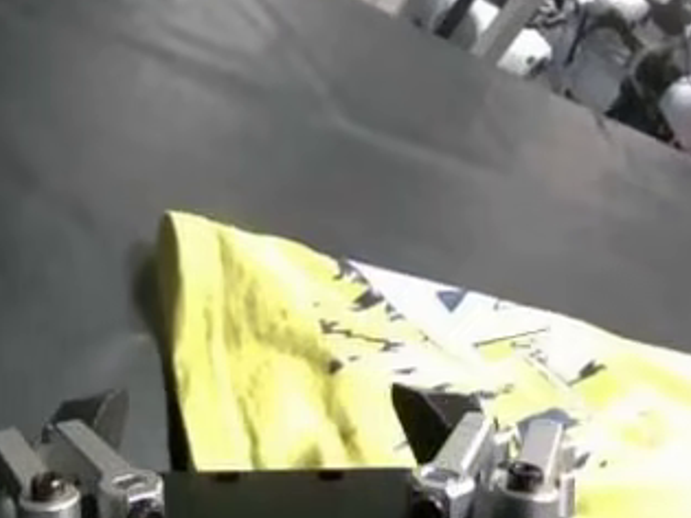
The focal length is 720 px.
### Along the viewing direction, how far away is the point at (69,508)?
14.5 cm.

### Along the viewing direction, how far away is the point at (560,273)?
45.6 cm.

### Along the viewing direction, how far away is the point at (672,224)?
61.7 cm.

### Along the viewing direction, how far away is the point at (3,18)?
32.2 cm.

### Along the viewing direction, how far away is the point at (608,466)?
31.6 cm.

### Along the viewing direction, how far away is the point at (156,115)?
33.9 cm.

